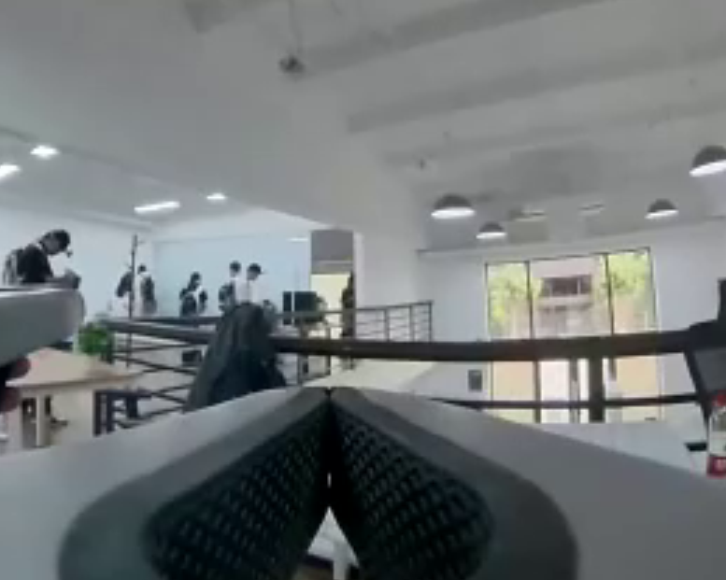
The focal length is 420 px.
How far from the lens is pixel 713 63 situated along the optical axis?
3.375 m

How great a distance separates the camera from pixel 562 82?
3943 mm

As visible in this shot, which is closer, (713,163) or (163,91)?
(163,91)

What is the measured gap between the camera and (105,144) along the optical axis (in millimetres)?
2509

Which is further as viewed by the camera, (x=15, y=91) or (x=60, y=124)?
(x=60, y=124)

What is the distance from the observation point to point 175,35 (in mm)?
2847

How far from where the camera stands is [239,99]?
3.614 metres

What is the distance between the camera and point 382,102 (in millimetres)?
4683

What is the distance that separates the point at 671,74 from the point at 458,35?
100.57 inches

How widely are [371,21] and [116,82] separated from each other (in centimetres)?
223.3

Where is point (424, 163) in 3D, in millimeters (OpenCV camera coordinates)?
(896, -1750, 5791)

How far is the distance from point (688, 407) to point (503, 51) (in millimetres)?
3600

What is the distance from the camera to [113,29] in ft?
7.783

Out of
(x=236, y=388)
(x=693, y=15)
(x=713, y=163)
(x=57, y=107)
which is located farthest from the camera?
(x=713, y=163)

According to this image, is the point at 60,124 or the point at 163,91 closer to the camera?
the point at 60,124

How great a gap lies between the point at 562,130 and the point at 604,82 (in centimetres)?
105.1

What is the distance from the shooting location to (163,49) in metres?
2.791

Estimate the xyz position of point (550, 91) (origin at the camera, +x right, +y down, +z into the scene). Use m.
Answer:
(2.107, -2.066, 4.091)

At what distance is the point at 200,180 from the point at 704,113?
6041 mm

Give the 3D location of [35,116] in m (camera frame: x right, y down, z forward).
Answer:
(-2.027, -0.963, 2.013)

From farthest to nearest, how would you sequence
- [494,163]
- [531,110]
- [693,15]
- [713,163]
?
[494,163] > [531,110] > [713,163] > [693,15]

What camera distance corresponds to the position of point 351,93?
4.438 metres

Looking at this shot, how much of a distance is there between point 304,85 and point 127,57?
6.846 ft
